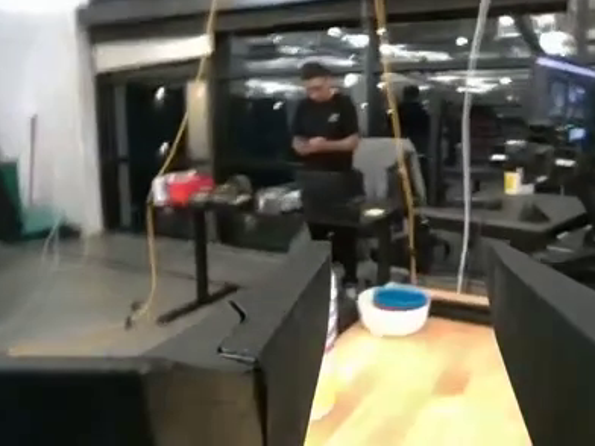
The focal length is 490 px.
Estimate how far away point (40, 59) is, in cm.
465.7
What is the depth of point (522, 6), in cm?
322.1
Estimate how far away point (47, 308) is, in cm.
317.9
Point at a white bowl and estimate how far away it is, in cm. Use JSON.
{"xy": [386, 322], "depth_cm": 102.0}
